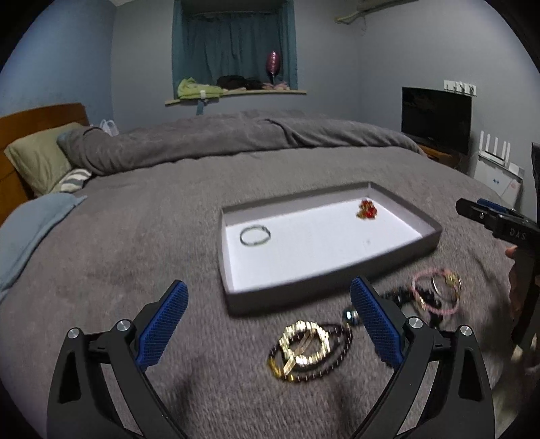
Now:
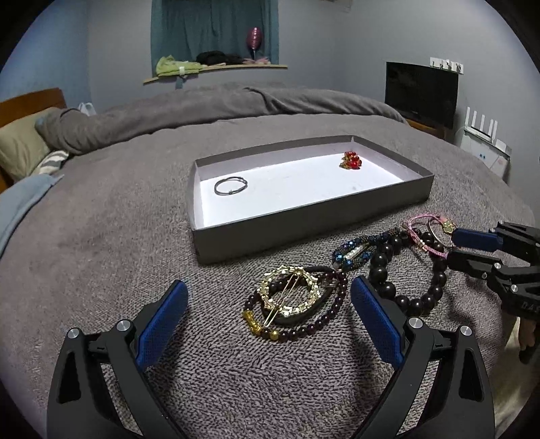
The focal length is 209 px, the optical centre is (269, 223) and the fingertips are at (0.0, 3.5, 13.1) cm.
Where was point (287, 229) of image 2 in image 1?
[307, 290]
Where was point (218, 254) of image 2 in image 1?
[247, 308]
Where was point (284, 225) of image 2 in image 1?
[304, 287]
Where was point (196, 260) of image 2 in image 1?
[226, 312]
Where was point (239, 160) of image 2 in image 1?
[262, 208]
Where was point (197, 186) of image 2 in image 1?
[224, 236]
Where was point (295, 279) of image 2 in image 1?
[310, 334]
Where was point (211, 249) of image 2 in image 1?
[241, 305]
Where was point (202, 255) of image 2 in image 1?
[232, 308]
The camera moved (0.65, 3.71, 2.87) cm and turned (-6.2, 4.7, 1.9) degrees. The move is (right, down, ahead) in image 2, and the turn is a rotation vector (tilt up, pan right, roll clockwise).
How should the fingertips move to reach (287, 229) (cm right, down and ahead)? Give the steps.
In image 1: (307, 290)
Lens distortion: too large to triangulate
Depth ≈ 16.7 cm
Right of the camera = (x − centre x) × depth / focal length = (287 − 269) × 16.7 / 209 = 1.4 cm
Down from the camera = (y − centre y) × depth / focal length = (229 − 223) × 16.7 / 209 = 0.5 cm
From the fingertips = (right, down, depth) − fingertips = (1.4, 0.5, 16.7) − (0.0, 3.5, 13.1) = (1.4, -3.0, 3.6) cm
Between the fingers? no
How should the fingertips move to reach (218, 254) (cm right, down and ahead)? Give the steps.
In image 1: (247, 308)
Lens distortion: too large to triangulate
Depth ≈ 16.0 cm
Right of the camera ≈ -4.1 cm
Down from the camera ≈ 2.4 cm
From the fingertips = (right, down, depth) − fingertips = (-4.1, 2.4, 16.0) − (0.0, 3.5, 13.1) = (-4.1, -1.1, 2.9) cm
Between the fingers? no
